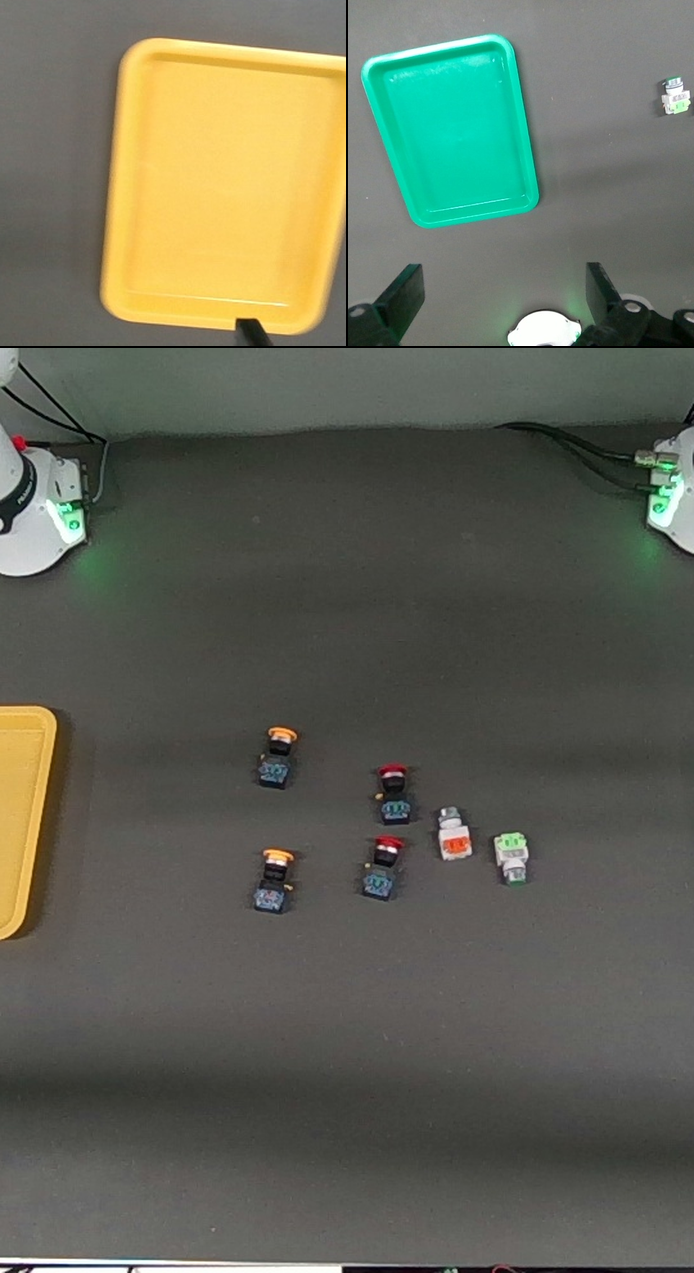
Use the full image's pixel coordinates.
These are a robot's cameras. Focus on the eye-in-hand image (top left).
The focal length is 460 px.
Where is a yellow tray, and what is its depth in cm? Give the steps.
Pixel: (237, 182)
Edge pixels: (221, 328), (250, 48)
Size in the image = sqrt((250 - 221)**2 + (328 - 48)**2) = 281 px
Real size ~ 33.4 cm
Depth = focal length * real size / size in the image = 460 * 33.4 / 281 = 54.7 cm
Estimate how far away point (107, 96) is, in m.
0.517
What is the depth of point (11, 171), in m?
0.543
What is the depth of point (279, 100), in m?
0.513
